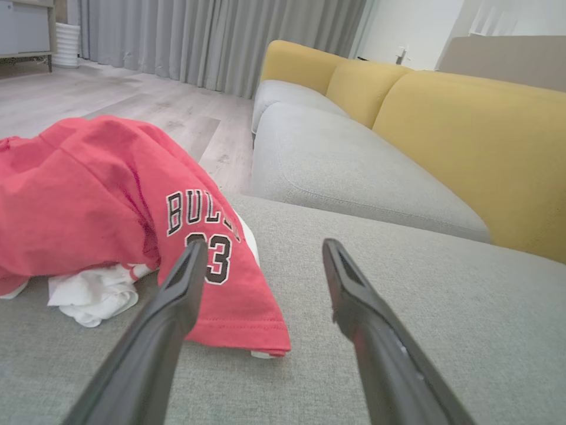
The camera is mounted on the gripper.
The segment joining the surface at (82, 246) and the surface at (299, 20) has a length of 3.63 m.
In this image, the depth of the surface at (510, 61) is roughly 1.23 m.
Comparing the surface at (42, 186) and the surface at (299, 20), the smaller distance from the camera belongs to the surface at (42, 186).
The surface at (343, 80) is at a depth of 2.25 m.
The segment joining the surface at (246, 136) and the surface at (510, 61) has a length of 1.44 m.
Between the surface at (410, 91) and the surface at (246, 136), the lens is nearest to the surface at (410, 91).
